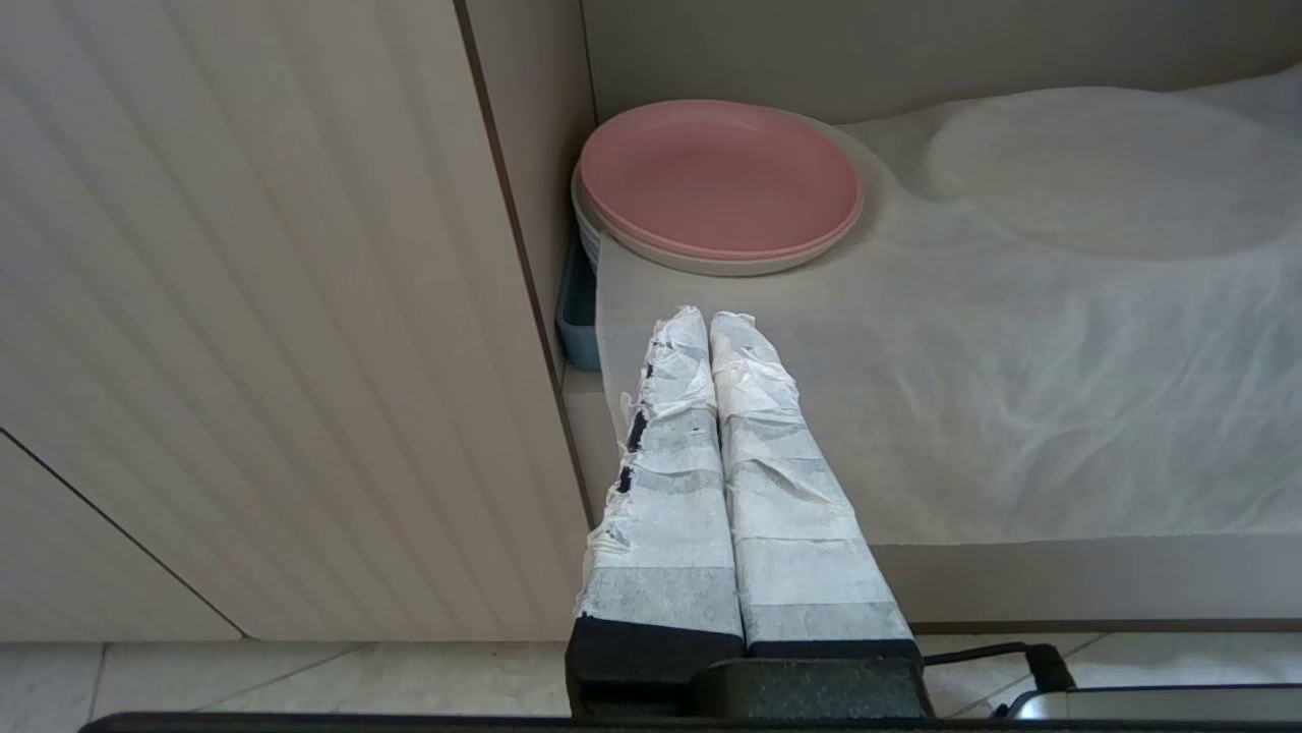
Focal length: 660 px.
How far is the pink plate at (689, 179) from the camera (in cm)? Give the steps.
Actual span ≈ 19.2 cm
Edges: (581, 174), (860, 187)
Apparent span = √((860 - 581)² + (187 - 174)²) = 279 px
Depth = focal length · actual span / apparent span = 660 · 19.2 / 279 = 45.4 cm
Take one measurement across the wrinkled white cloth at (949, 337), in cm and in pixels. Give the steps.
Actual span ≈ 36.6 cm
Edges: (949, 105), (949, 543)
Apparent span = 543 - 105 = 438 px
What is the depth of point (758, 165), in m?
0.495
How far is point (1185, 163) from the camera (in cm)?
46.1
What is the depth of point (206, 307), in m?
0.363
